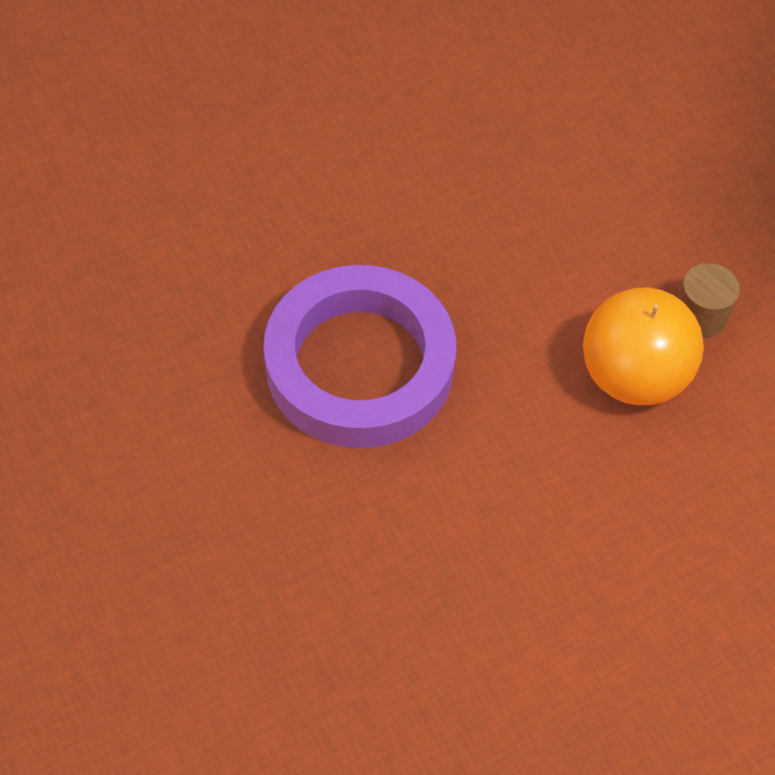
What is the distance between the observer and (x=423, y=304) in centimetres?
82.2

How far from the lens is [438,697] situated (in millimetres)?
727

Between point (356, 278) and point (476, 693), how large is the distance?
0.839ft

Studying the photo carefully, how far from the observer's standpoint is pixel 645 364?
0.771 m

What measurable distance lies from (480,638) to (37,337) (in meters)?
0.320

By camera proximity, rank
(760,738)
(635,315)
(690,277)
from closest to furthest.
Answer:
(760,738)
(635,315)
(690,277)

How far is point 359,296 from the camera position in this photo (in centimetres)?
83.3

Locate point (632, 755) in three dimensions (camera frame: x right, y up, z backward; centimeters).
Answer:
(12.6, -18.9, -71.3)

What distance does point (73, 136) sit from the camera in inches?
35.95

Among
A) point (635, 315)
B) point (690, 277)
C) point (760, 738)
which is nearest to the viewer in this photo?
point (760, 738)

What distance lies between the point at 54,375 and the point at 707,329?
389 mm

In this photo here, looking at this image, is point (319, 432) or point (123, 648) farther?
point (319, 432)

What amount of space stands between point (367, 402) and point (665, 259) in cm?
22.2

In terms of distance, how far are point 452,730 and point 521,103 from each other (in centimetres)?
43.1

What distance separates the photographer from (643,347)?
77.0 cm

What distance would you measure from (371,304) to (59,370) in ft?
0.622

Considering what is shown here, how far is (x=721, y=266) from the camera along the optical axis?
831 mm

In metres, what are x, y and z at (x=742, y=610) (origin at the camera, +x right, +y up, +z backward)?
(0.192, -0.121, -0.755)

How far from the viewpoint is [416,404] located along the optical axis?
2.585 feet

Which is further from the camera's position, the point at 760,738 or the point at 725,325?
the point at 725,325

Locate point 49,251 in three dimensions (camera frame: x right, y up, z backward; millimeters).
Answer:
(-211, 85, -866)

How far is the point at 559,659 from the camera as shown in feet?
2.423
